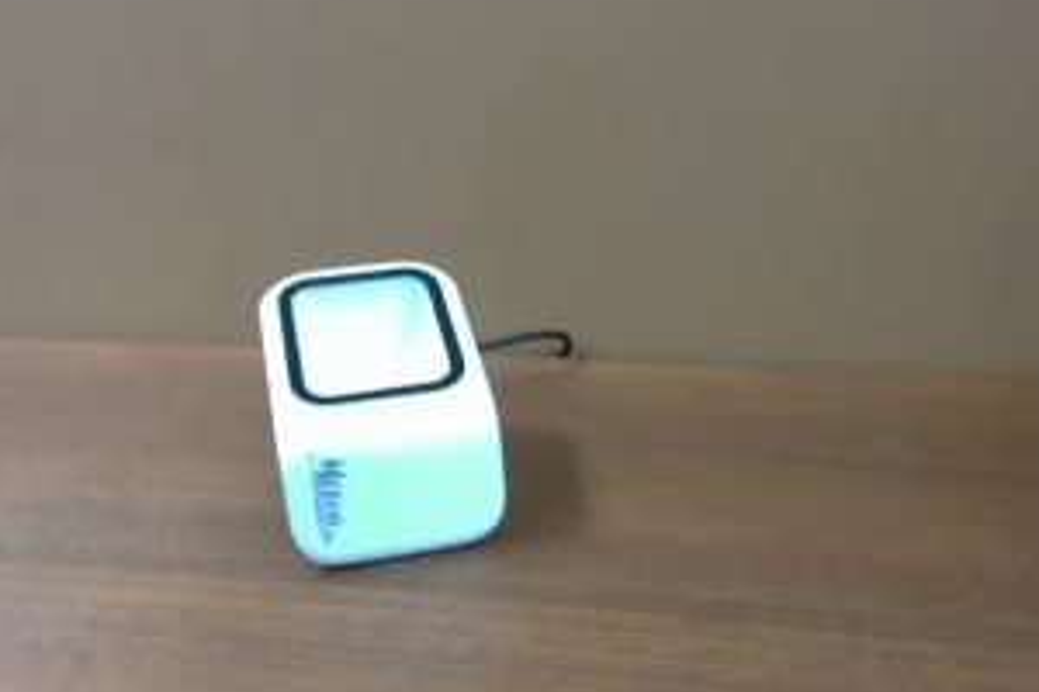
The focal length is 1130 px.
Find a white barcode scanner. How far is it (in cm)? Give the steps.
Position in the image: (382, 403)
Edges: (276, 426), (489, 394)
Span in the image = √((489 - 276)² + (426 - 394)²) = 215 px
Actual span ≈ 8.6 cm
Distance from the camera = focal length × actual span / span in the image = 1130 × 8.6 / 215 = 45.2 cm
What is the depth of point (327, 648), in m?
0.412
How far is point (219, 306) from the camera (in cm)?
67.0
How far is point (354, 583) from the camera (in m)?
0.451
